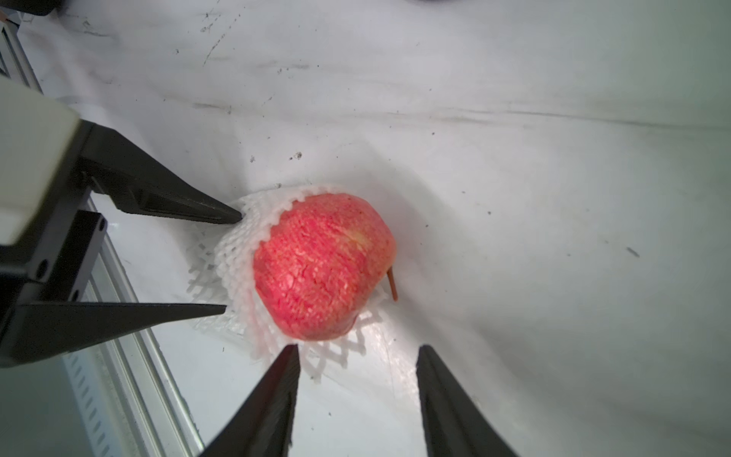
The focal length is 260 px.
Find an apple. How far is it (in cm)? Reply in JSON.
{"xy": [323, 261], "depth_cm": 10.0}
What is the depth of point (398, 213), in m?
0.14
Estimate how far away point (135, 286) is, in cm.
23.2
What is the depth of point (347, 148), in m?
0.15
